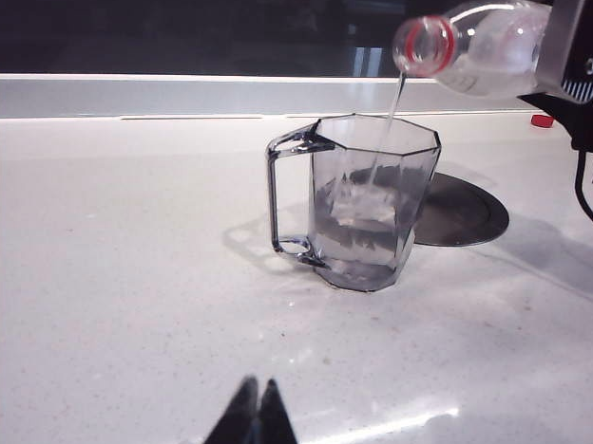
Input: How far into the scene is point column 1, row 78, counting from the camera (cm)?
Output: 57.1
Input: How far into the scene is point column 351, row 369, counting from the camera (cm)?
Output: 23.3
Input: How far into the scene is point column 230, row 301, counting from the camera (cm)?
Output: 27.6
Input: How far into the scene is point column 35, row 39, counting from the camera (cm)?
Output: 57.7
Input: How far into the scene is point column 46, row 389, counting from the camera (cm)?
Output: 21.2
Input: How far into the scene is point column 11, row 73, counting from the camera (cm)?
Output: 58.6
